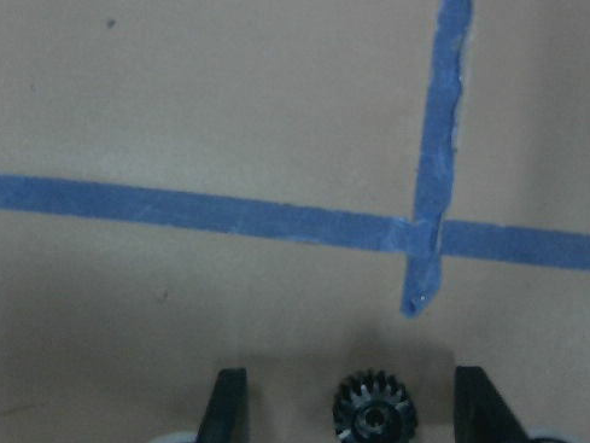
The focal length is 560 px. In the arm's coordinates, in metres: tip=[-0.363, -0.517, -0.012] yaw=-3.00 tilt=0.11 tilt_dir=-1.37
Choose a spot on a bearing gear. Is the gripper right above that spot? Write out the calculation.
Bearing gear: at (373, 411)
Spot straight below the gripper: (349, 396)
Gap right in the image ~ 0.006 m
Gap up in the image ~ -0.002 m
Image right, in the arm's axes = (cos(yaw), sin(yaw)) = (cos(-3.00), sin(-3.00)) = (-0.990, -0.141)
Image up, in the arm's axes = (-sin(yaw), cos(yaw)) = (0.141, -0.990)
Move = gap right * image right + gap up * image up = 0.006 * (-0.990, -0.141) + (-0.002) * (0.141, -0.990) = (-0.006, 0.001) m
New position = tip + move = (-0.363, -0.517) + (-0.006, 0.001) = (-0.369, -0.516) m
Length of the move = sqrt((-0.006)**2 + 0.001**2) = 0.006 m
Lined up (within 0.02 m)? 0.006 < 0.02, so yes
